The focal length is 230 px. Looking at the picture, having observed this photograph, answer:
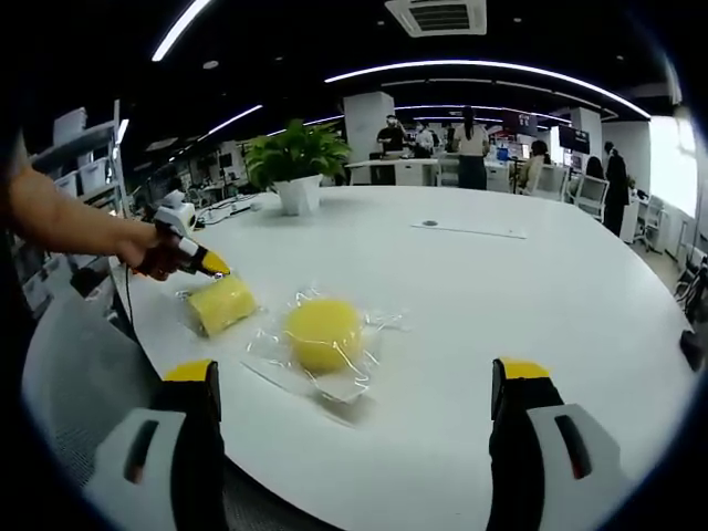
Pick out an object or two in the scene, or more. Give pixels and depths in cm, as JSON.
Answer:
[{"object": "square block", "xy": [221, 303], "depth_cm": 27.4}, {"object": "round block", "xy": [320, 333], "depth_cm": 20.8}, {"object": "potted plant", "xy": [293, 155], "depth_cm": 60.5}, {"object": "white table", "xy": [531, 287], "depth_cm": 28.1}, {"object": "thin strip", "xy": [470, 229], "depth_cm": 51.2}]

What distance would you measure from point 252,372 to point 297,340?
71mm

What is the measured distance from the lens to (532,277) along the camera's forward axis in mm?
303

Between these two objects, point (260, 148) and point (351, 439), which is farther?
point (260, 148)

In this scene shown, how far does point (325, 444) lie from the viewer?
0.141 m

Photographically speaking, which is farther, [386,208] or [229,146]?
[229,146]

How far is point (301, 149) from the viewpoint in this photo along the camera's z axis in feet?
2.184

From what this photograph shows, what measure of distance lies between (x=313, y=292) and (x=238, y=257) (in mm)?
288

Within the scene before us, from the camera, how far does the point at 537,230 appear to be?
0.472 m

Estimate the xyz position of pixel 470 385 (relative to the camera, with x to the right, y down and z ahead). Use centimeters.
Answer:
(10.4, 11.3, 17.2)

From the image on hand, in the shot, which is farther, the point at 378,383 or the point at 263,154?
the point at 263,154

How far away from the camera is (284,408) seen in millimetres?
173

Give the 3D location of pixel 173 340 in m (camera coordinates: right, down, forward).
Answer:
(-0.274, 0.119, 0.253)

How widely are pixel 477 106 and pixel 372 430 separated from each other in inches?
260.13

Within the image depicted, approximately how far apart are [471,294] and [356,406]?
0.705ft

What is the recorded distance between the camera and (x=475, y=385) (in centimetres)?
17.1

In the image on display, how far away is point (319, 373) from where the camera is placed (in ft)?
0.689

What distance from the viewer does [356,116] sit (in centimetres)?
485.3
